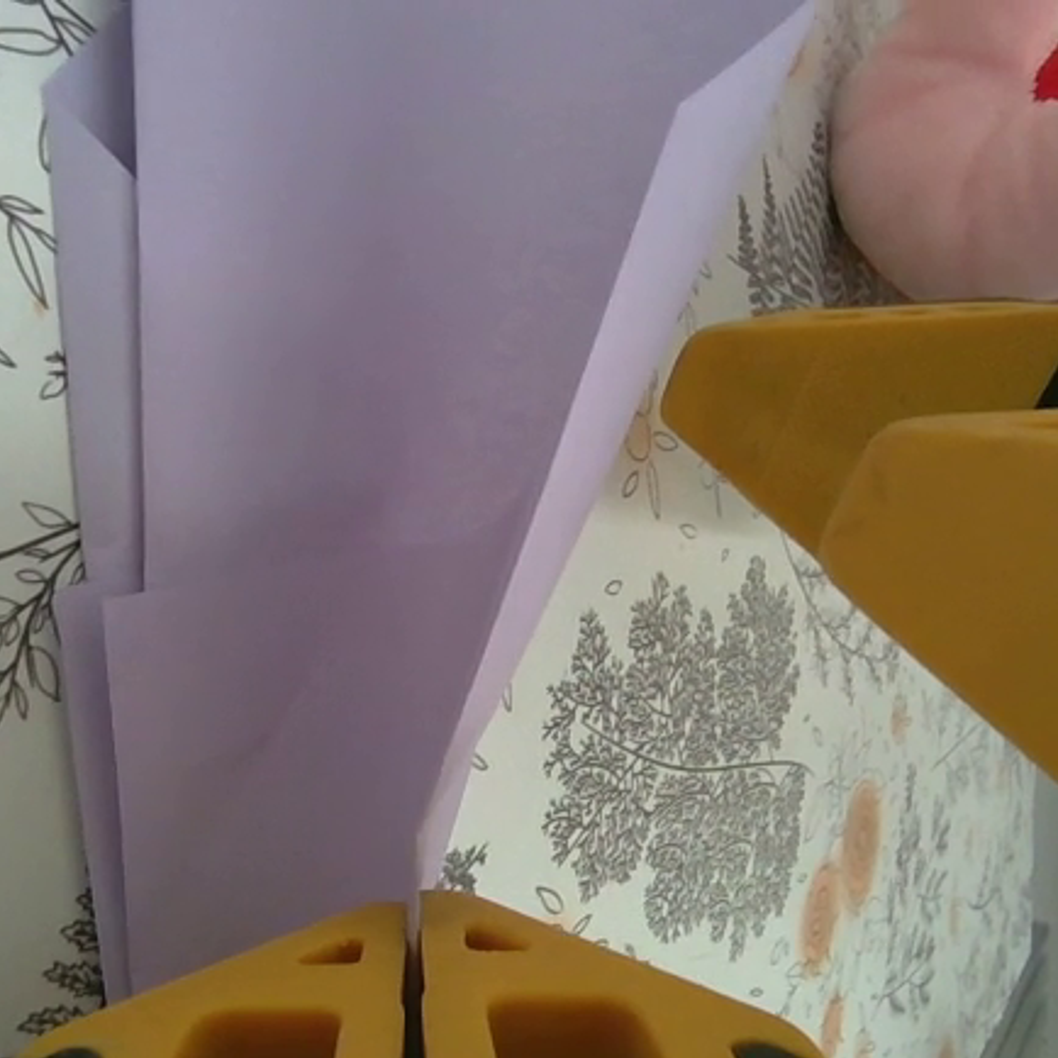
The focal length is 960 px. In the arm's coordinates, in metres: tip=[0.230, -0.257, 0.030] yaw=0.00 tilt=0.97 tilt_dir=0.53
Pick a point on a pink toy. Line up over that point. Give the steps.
Pink toy: pixel (976, 188)
Where the gripper would land: (259, 897)
Offset right in the image: about 0.186 m
Offset up in the image: about 0.123 m
Image right, in the arm's axes = (cos(yaw), sin(yaw)) = (cos(0.00), sin(0.00)) = (1.000, 0.000)
Image up, in the arm's axes = (-sin(yaw), cos(yaw)) = (0.000, 1.000)
Move = offset right * image right + offset up * image up = 0.186 * (1.000, 0.000) + 0.123 * (0.000, 1.000) = (0.186, 0.123) m
Goal = tip + move = (0.230, -0.257) + (0.186, 0.123) = (0.416, -0.134) m
Length of the move = sqrt(0.186^2 + 0.123^2) = 0.223 m
Lined up already (within 0.02 m)? 0.223 >= 0.02, so no
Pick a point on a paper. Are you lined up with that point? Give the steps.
Paper: pixel (430, 218)
Where the gripper would land: (259, 897)
Offset right in the image: about 0.000 m
Offset up in the image: about 0.070 m
Image right, in the arm's axes = (cos(yaw), sin(yaw)) = (cos(0.00), sin(0.00)) = (1.000, 0.000)
Image up, in the arm's axes = (-sin(yaw), cos(yaw)) = (0.000, 1.000)
Move = offset right * image right + offset up * image up = 0.000 * (1.000, 0.000) + 0.070 * (0.000, 1.000) = (0.000, 0.070) m
Goal = tip + move = (0.230, -0.257) + (0.000, 0.070) = (0.230, -0.187) m
Length of the move = sqrt(0.000^2 + 0.070^2) = 0.070 m
Lined up (within 0.02 m)? 0.070 >= 0.02, so no
